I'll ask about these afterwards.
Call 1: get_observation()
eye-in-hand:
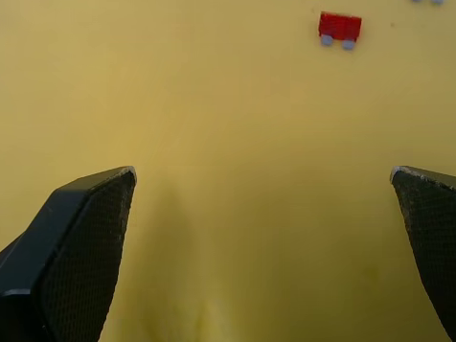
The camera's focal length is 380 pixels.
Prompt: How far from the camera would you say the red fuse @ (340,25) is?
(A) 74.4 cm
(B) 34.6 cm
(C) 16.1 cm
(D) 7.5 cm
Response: C

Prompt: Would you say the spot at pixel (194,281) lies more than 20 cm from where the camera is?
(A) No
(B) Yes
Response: A

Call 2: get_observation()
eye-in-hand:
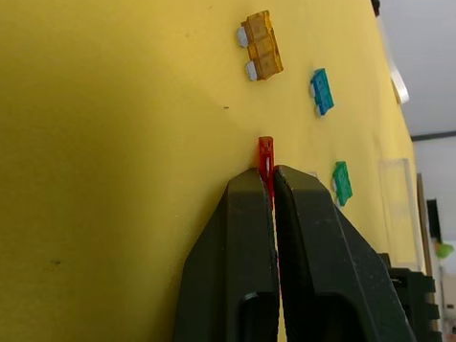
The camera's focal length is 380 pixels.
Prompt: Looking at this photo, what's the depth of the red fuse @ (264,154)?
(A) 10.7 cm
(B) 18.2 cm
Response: A

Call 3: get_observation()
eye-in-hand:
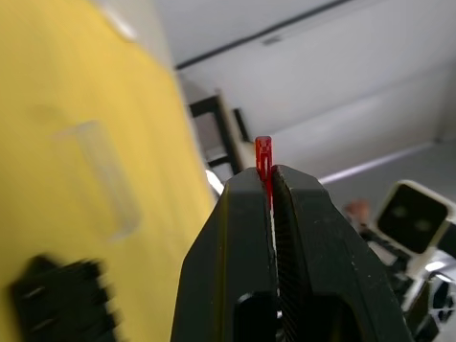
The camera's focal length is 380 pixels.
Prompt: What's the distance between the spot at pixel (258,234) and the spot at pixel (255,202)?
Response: 0.8 cm

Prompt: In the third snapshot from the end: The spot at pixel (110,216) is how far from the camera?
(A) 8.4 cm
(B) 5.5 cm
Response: A

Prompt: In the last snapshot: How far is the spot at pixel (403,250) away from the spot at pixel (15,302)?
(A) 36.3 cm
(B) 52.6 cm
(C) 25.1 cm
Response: C

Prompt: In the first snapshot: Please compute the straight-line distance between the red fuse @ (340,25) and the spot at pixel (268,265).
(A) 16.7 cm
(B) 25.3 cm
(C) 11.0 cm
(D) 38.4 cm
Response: C

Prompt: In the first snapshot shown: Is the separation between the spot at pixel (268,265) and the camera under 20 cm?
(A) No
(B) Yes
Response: B

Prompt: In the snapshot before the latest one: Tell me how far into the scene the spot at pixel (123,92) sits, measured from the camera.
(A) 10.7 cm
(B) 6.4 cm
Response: B

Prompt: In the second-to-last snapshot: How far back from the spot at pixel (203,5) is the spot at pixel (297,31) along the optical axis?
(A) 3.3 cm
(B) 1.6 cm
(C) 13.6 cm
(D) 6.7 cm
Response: D

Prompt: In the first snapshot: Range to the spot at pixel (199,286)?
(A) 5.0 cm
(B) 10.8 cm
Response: B

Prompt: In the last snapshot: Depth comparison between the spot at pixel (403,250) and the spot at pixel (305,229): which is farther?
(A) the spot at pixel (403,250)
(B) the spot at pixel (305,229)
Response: A

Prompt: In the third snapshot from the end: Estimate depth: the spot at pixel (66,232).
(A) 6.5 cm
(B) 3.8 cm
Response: A

